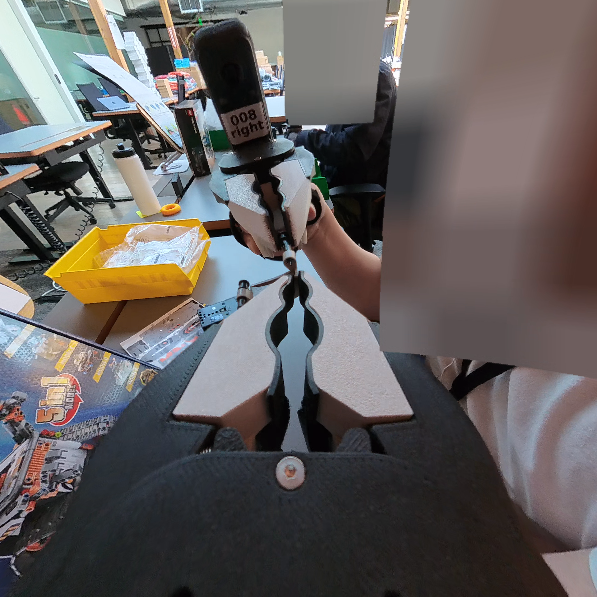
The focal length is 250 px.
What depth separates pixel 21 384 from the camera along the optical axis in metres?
0.28

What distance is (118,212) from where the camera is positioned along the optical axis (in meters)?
2.77

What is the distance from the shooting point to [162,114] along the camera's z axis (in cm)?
118.3

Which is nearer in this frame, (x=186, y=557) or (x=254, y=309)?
(x=186, y=557)

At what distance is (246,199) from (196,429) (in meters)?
0.16

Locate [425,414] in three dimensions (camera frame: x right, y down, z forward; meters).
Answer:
(0.033, 0.030, 0.064)

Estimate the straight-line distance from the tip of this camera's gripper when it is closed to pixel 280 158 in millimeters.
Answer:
130

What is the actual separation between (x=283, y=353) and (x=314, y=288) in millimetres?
372

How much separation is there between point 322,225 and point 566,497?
380 mm

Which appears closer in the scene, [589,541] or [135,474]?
[135,474]

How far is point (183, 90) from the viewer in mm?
3340

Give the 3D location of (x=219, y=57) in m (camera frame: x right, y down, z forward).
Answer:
(-0.059, -0.182, 0.189)

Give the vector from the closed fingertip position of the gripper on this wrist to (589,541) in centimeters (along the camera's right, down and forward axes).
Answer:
(26.8, 23.9, 7.8)

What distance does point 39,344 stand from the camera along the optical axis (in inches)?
12.11

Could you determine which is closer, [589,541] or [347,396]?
[347,396]

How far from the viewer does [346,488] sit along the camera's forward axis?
4.8 centimetres

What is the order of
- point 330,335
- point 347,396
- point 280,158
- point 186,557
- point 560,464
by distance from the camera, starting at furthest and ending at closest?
point 560,464
point 280,158
point 330,335
point 347,396
point 186,557

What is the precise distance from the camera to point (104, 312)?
582 millimetres

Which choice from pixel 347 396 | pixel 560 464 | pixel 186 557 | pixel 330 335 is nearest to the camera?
pixel 186 557

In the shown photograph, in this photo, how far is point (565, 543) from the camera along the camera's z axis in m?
0.25

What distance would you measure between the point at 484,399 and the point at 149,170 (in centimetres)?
476.1

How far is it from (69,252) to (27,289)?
1.92 meters

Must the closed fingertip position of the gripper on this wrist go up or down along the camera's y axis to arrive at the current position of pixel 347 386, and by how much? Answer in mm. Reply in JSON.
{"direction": "down", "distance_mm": 39}

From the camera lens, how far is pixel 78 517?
0.05m

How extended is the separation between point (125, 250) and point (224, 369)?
0.69m

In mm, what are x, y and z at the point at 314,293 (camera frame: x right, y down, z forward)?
(7, -2, 114)

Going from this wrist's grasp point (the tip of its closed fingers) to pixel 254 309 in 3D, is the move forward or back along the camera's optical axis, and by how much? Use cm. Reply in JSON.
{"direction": "back", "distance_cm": 4.9}
